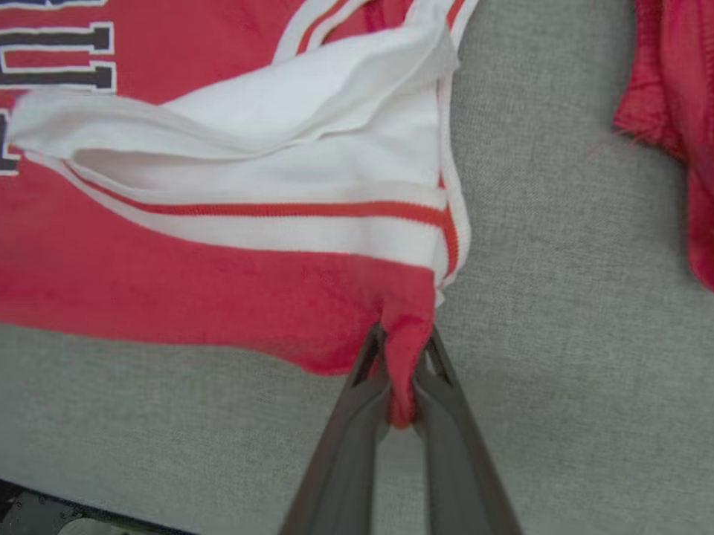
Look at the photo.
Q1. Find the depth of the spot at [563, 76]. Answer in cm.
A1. 12.1

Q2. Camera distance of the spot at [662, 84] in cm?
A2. 9.9

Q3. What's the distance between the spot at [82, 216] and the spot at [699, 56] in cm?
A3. 19.8

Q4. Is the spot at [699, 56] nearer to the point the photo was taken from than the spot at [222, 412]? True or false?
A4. True

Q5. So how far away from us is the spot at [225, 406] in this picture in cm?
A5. 14.8

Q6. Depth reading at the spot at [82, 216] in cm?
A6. 13.1

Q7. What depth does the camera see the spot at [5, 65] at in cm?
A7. 13.4

